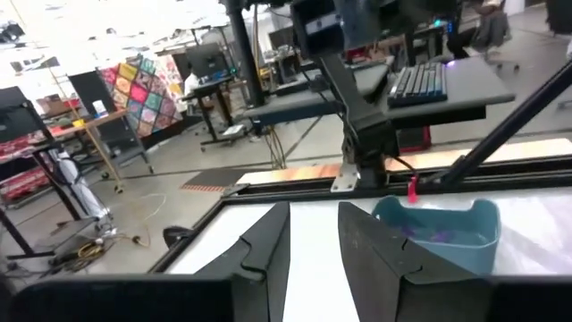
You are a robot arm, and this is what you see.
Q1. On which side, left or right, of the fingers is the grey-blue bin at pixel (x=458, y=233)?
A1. Right for the grey-blue bin at pixel (x=458, y=233).

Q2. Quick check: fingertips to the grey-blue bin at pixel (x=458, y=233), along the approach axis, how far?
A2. Something like 0.252 metres.

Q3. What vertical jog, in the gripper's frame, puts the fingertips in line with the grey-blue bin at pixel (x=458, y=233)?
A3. That's 0.176 metres down, gripper frame.

